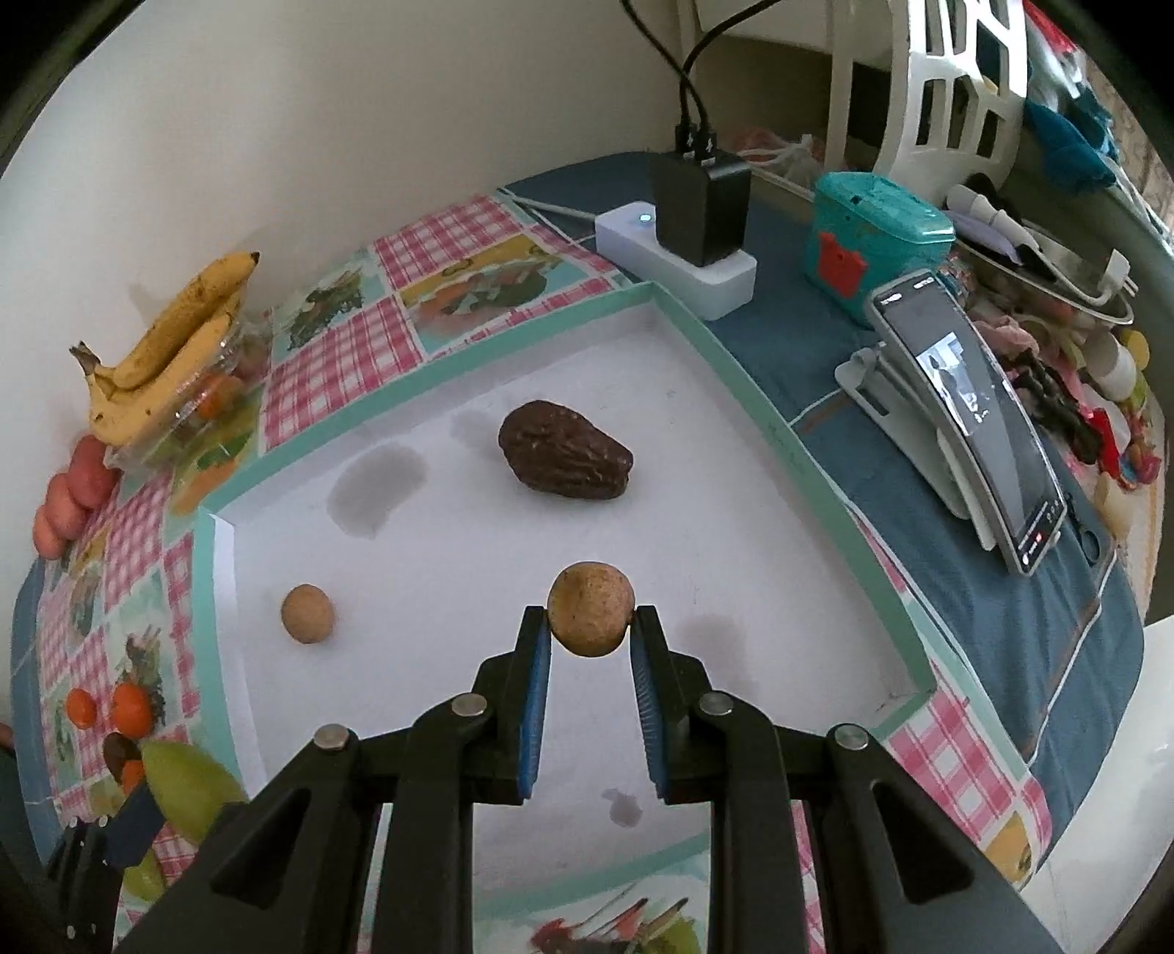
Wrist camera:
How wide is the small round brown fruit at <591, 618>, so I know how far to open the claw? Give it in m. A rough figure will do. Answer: 0.02 m
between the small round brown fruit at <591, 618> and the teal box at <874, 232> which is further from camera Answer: the teal box
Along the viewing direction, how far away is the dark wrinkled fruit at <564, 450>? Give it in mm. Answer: 174 mm
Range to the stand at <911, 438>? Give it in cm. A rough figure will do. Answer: 19 cm
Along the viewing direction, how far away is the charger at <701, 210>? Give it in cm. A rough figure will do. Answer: 19 cm
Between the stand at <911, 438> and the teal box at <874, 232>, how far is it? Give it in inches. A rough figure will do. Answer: 5 in
